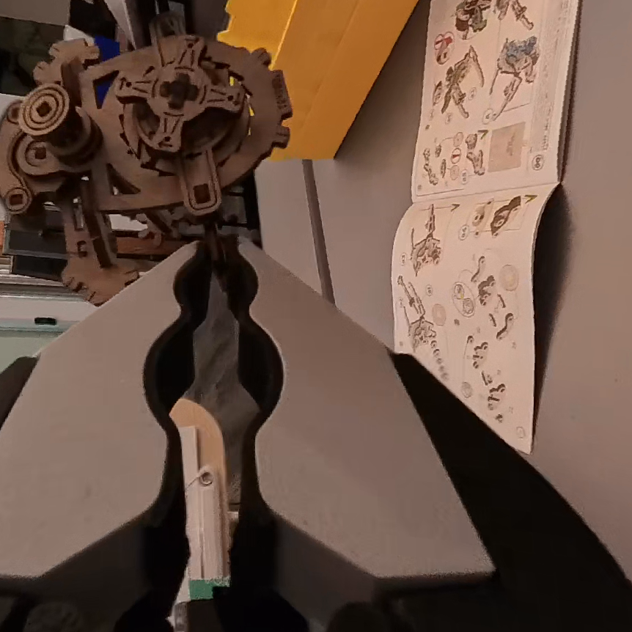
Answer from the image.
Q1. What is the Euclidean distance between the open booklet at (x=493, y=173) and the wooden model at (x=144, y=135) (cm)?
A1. 30.0 cm

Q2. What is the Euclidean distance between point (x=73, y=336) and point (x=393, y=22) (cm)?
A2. 46.9 cm

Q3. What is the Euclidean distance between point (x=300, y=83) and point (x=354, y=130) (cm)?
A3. 8.2 cm

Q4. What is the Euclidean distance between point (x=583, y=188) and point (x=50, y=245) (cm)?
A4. 230.0 cm

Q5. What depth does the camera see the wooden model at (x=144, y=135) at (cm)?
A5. 13.0 cm

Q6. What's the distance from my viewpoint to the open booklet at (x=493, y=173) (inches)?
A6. 15.3 in

